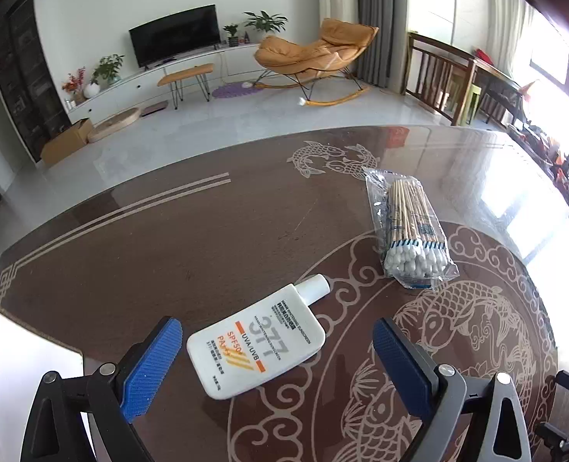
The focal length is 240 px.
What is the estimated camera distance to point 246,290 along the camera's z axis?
18.2 cm

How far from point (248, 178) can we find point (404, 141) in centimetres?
25.0

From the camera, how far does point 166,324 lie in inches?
3.66

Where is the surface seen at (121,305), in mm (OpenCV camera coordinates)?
(-149, 65, 173)

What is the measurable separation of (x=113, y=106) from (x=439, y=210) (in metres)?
2.799

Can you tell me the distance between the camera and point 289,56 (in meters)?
1.446

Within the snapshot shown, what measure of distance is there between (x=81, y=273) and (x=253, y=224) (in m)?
0.207

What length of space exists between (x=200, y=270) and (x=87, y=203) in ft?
0.815

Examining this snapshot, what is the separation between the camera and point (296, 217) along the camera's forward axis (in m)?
0.228

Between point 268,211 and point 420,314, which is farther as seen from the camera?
point 268,211

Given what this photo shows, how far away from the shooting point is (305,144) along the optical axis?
31.1 centimetres

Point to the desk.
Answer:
[173, 247]

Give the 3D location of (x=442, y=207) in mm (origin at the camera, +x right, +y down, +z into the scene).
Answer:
(187, -32, 237)

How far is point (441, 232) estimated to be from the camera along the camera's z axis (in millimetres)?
191

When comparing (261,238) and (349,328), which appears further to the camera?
(261,238)

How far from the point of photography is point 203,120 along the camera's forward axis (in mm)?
1529

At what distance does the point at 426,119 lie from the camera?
155.2cm
